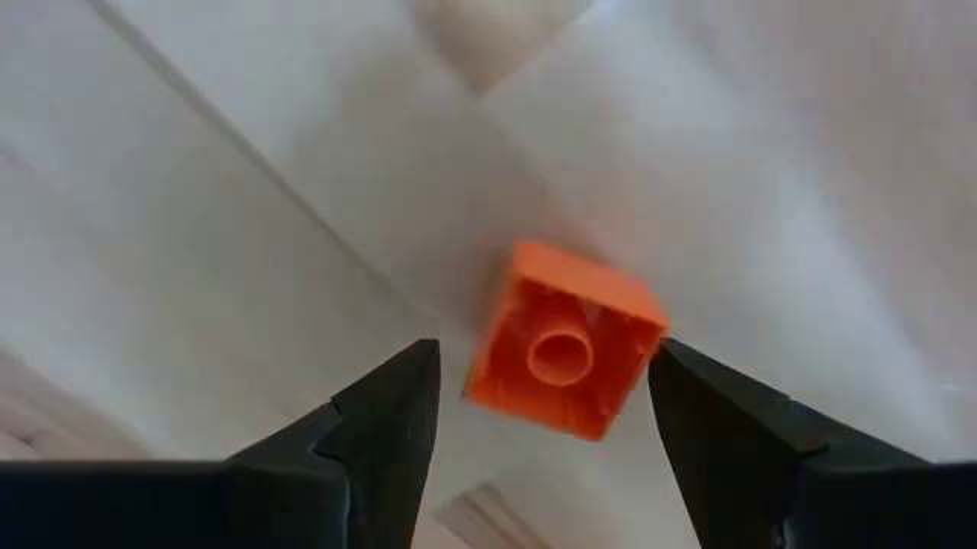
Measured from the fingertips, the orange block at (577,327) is 1.7 centimeters away.
